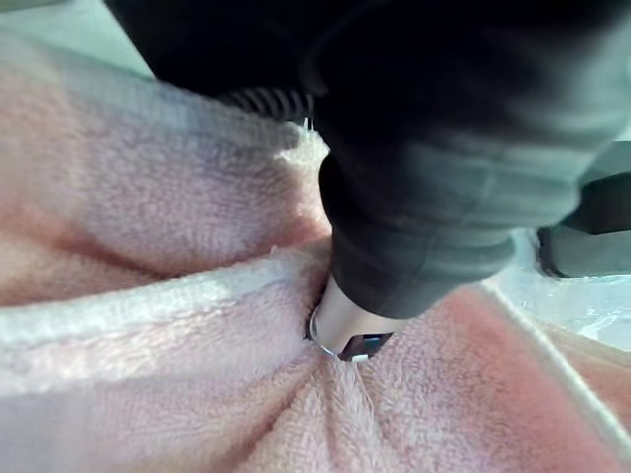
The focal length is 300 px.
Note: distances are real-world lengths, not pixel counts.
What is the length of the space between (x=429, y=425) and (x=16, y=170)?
15.7cm

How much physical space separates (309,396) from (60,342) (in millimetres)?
80

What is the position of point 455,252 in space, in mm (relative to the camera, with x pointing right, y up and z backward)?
(28, -1, -65)

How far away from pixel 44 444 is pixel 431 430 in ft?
0.39

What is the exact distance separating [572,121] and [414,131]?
0.075ft

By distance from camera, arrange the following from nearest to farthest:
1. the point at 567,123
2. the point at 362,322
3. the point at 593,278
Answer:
the point at 567,123 < the point at 362,322 < the point at 593,278

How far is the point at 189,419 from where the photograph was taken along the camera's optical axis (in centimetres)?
9.2

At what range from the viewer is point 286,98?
84 millimetres

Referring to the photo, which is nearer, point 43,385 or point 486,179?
point 486,179

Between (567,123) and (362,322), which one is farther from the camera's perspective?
(362,322)

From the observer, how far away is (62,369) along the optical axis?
0.10 m

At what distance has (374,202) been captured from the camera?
62 millimetres

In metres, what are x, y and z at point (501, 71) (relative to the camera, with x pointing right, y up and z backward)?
(0.025, 0.025, -0.042)

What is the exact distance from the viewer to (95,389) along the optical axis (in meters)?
0.10

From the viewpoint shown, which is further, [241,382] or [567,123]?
[241,382]

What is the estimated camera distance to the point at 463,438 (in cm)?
9.2

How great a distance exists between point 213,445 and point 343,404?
0.136 ft

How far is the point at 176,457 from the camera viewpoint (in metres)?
0.09

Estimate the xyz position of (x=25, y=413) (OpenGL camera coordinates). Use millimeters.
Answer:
(-93, -51, -92)

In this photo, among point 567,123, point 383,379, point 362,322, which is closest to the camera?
point 567,123

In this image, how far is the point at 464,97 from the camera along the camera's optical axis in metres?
0.05

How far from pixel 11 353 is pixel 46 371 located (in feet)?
0.04

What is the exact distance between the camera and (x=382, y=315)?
0.07 metres
